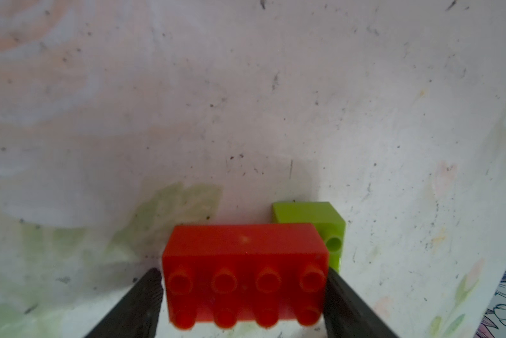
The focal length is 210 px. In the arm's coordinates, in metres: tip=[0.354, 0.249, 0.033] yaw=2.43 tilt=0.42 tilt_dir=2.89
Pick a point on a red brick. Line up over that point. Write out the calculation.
Red brick: at (245, 250)
Spot straight below the gripper: (242, 277)
Error right in the picture ≈ -0.002 m
Error up in the picture ≈ 0.019 m
Picture right, in the arm's axes = (cos(yaw), sin(yaw)) = (cos(2.43), sin(2.43)) = (-0.757, 0.653)
Picture up, in the arm's axes = (-sin(yaw), cos(yaw)) = (-0.653, -0.757)
Move = error right * picture right + error up * picture up = -0.002 * (-0.757, 0.653) + 0.019 * (-0.653, -0.757) = (-0.011, -0.016) m
Target = tip + move = (0.354, 0.249) + (-0.011, -0.016) = (0.343, 0.233) m
Distance to move = sqrt((-0.011)^2 + (-0.016)^2) = 0.019 m
Lined up before moving (within 0.02 m)? 0.019 < 0.02, so yes
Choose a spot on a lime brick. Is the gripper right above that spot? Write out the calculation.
Lime brick: at (305, 214)
Spot straight below the gripper: (242, 277)
Error right in the picture ≈ 0.038 m
Error up in the picture ≈ 0.017 m
Picture right, in the arm's axes = (cos(yaw), sin(yaw)) = (cos(2.43), sin(2.43)) = (-0.757, 0.653)
Picture up, in the arm's axes = (-sin(yaw), cos(yaw)) = (-0.653, -0.757)
Move = error right * picture right + error up * picture up = 0.038 * (-0.757, 0.653) + 0.017 * (-0.653, -0.757) = (-0.040, 0.012) m
Target = tip + move = (0.354, 0.249) + (-0.040, 0.012) = (0.314, 0.261) m
Distance to move = sqrt((-0.040)^2 + 0.012^2) = 0.042 m
Lined up (within 0.02 m)? 0.042 >= 0.02, so no
